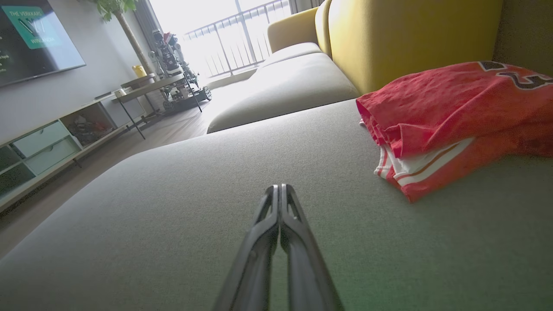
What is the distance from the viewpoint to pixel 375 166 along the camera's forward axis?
0.248 metres

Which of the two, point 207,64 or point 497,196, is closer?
point 497,196

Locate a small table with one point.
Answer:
[147,87]

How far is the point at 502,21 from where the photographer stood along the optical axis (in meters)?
0.432

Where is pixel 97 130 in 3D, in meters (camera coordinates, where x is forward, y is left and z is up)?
(2.250, 1.932, 0.252)

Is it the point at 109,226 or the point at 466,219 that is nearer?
the point at 466,219

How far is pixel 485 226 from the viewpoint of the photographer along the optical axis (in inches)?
6.39

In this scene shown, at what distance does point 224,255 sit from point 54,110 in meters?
2.956

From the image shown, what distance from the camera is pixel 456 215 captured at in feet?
0.581

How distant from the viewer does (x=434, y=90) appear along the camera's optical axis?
9.48 inches

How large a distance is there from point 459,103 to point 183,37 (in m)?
4.163

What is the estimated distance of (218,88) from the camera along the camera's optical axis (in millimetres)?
3527

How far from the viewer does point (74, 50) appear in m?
2.357

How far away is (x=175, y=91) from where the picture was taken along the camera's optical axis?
2.901 meters

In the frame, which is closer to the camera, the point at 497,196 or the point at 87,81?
the point at 497,196

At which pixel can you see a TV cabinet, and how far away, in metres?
(47,143), 1.774 metres

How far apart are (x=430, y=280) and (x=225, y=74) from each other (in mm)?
4002

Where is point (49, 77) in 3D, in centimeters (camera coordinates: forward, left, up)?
(209.2, 236.2, 79.1)

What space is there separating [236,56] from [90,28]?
77.25 inches

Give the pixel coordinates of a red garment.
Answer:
[453,116]
